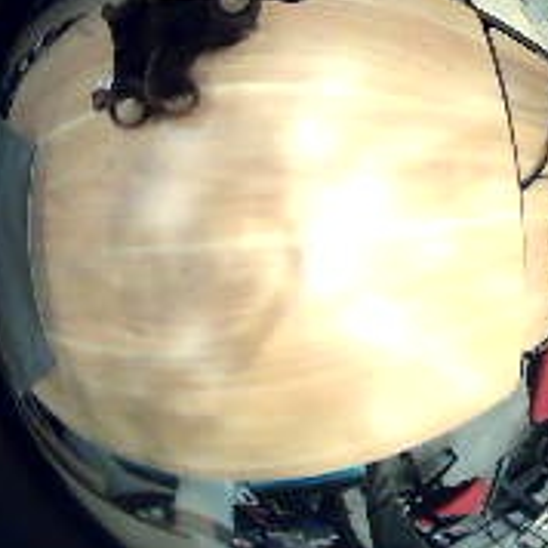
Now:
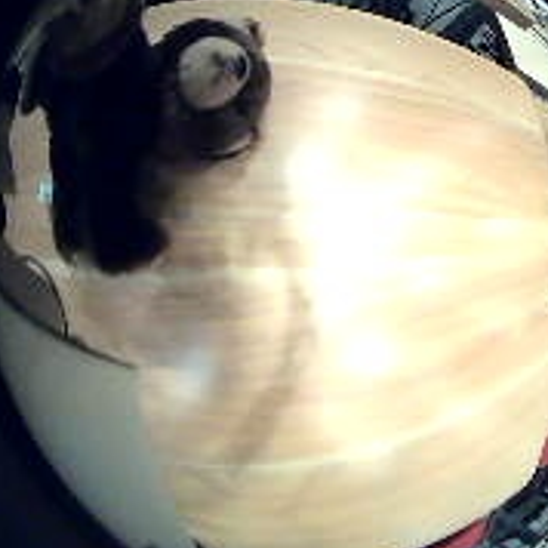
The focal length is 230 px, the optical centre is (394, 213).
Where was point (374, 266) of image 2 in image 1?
[330, 87]
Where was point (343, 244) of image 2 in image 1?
[310, 73]
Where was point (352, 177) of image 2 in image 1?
[320, 42]
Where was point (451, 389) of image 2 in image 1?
[395, 196]
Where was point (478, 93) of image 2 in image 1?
[421, 8]
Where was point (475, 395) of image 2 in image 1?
[422, 215]
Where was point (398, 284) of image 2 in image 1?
[347, 101]
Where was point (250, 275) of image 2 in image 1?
[251, 86]
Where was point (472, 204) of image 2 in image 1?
[409, 67]
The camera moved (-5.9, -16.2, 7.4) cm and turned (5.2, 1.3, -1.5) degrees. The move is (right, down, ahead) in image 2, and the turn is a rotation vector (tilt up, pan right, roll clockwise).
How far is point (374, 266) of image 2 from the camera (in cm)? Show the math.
Same point in image 1: (330, 87)
Lens distortion: too large to triangulate
Estimated depth ≈ 17.2 cm
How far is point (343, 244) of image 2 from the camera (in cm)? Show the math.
Same point in image 1: (310, 73)
Lens distortion: too large to triangulate
Estimated depth ≈ 16.5 cm
